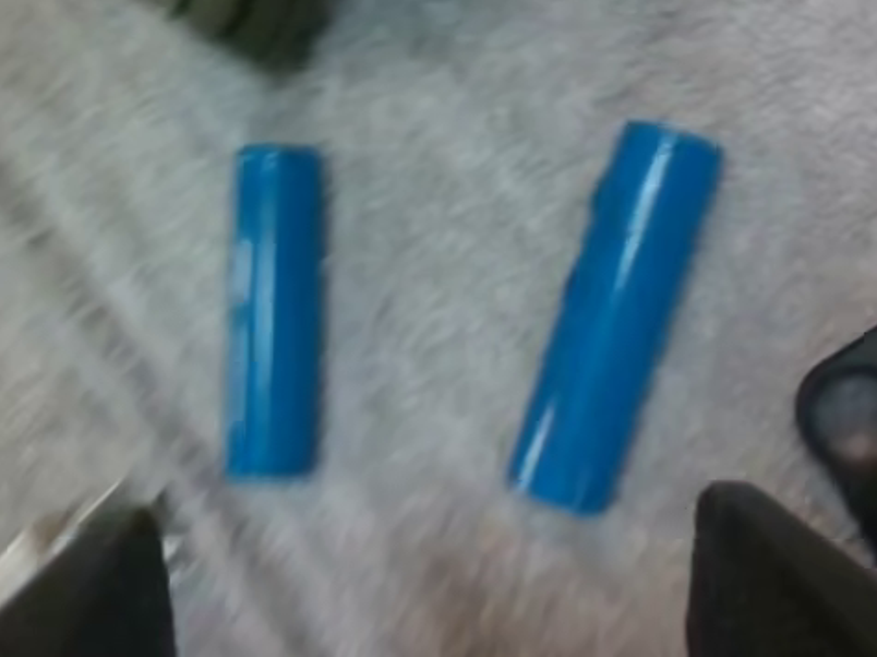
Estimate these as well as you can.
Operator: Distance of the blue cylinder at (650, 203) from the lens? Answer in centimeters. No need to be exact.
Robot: Around 19 centimeters.
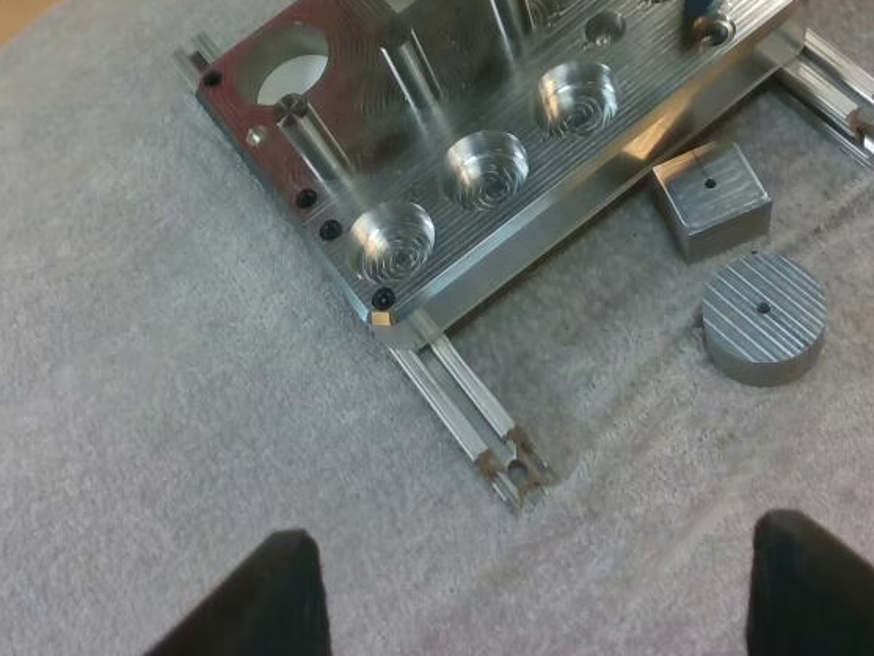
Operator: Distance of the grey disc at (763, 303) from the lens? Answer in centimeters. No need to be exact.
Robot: Around 40 centimeters.
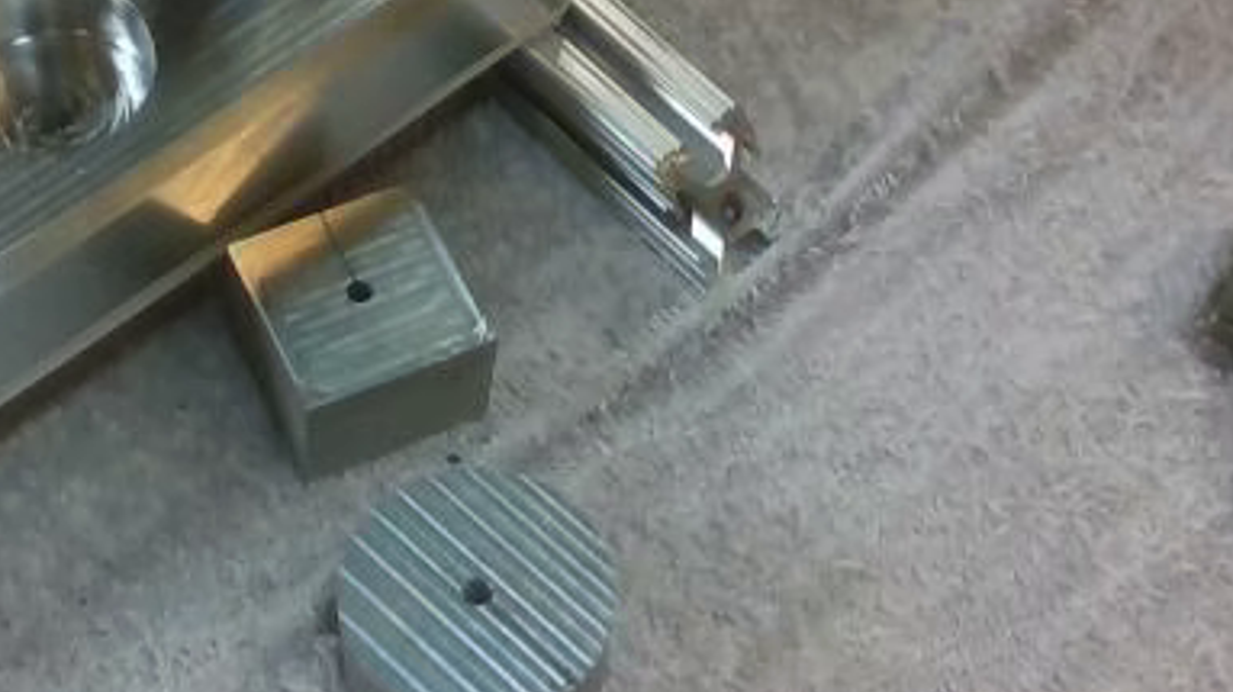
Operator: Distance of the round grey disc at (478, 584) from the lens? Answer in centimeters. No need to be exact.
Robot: Around 34 centimeters.
